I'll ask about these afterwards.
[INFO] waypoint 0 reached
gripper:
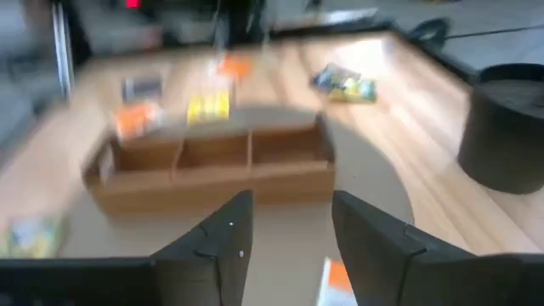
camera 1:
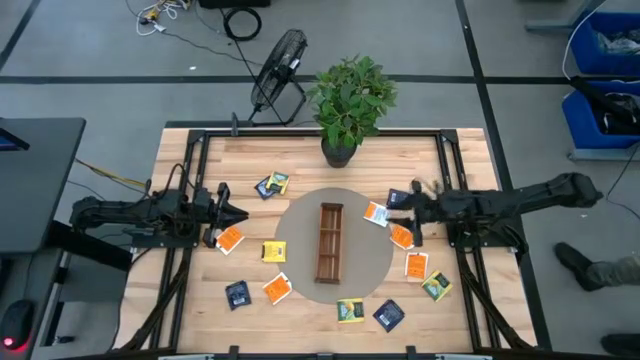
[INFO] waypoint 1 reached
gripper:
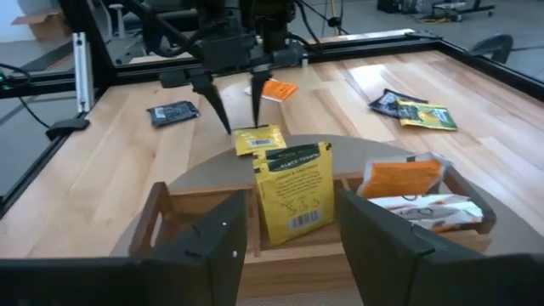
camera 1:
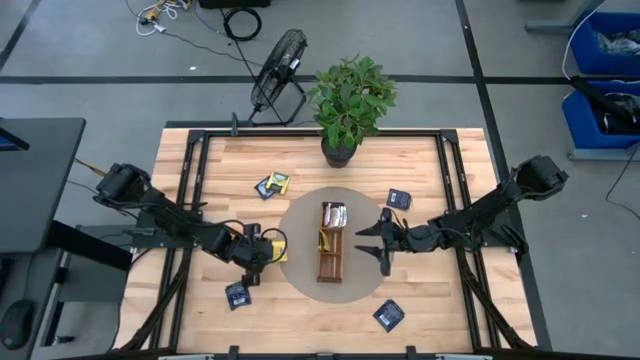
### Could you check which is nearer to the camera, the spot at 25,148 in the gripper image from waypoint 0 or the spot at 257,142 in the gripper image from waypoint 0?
the spot at 257,142 in the gripper image from waypoint 0

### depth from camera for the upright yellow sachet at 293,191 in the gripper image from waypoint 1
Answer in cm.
approx. 22.3 cm

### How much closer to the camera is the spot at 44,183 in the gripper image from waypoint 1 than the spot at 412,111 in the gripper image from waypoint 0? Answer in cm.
6.9 cm

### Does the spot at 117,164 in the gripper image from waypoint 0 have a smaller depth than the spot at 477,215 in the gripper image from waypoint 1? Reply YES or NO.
NO

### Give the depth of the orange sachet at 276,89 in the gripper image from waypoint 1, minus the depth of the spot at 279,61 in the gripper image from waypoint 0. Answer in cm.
-8.0 cm

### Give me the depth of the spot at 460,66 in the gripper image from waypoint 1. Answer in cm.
approx. 53.4 cm

